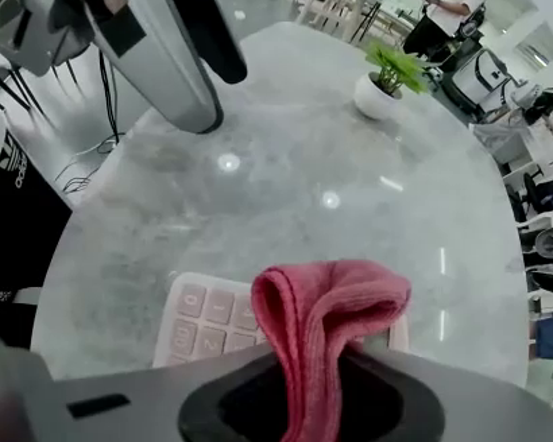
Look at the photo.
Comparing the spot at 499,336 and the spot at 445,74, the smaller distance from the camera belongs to the spot at 499,336.
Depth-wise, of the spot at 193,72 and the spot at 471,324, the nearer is the spot at 193,72.
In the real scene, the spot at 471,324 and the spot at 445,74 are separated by 4.166 m, point to point.
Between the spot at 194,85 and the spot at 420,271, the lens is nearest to the spot at 194,85.
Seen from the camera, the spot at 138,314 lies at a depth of 0.116 m.
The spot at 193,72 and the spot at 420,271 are 0.237 m apart.
